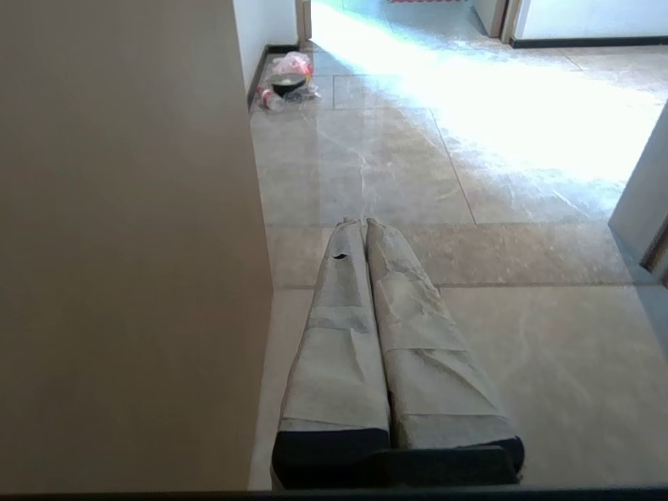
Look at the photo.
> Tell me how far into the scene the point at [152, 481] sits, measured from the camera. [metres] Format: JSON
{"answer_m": 0.372}
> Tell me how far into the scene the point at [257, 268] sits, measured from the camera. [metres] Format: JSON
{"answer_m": 0.908}
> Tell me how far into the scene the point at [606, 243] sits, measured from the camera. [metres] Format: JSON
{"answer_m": 1.240}
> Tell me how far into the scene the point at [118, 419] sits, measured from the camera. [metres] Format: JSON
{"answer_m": 0.316}
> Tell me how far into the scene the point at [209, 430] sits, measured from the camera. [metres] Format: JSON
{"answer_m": 0.546}
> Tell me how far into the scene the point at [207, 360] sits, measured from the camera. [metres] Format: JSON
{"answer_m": 0.542}
